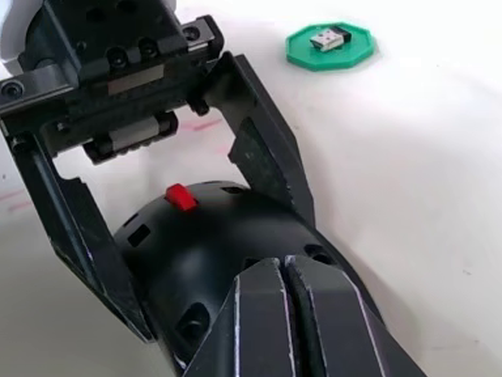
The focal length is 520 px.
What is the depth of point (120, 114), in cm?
18.1
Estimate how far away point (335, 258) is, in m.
0.159
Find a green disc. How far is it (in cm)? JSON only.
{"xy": [301, 53], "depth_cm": 27.0}
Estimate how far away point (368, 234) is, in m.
0.179
